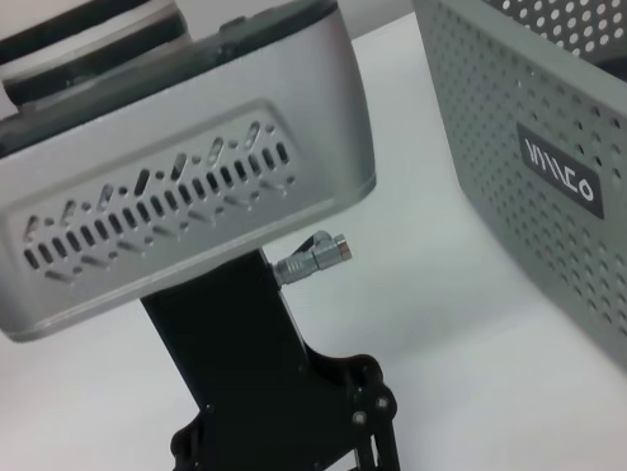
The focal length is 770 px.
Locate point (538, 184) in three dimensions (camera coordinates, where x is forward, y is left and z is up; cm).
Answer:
(32.6, -9.4, 2.1)

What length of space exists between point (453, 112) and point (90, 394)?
255 mm

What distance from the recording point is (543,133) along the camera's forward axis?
0.300m

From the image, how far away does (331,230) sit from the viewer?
48.3 cm

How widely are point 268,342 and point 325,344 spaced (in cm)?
17.8

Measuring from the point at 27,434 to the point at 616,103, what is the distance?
0.350 m

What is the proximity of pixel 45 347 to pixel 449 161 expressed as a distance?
282 millimetres

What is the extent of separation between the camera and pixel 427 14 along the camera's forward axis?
14.65 inches

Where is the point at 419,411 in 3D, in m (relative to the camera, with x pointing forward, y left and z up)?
(0.358, -0.050, -0.083)

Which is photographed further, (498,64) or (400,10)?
(400,10)

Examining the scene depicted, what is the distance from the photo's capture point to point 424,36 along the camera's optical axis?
39.2 cm

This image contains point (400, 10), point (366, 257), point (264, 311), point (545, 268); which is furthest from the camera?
point (400, 10)

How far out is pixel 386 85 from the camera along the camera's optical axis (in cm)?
59.5

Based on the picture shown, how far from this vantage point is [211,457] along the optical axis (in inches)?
9.77

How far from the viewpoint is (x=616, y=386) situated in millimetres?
337

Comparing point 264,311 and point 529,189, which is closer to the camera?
point 264,311

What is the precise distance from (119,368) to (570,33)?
0.337 meters

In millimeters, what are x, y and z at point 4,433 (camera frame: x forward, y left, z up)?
(435, 175, -113)

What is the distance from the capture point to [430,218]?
0.460 m

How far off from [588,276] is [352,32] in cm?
43.6

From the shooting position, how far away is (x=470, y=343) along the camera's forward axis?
379mm

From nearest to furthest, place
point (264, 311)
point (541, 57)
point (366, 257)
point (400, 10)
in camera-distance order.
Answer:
point (264, 311), point (541, 57), point (366, 257), point (400, 10)

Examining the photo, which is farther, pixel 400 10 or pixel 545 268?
pixel 400 10
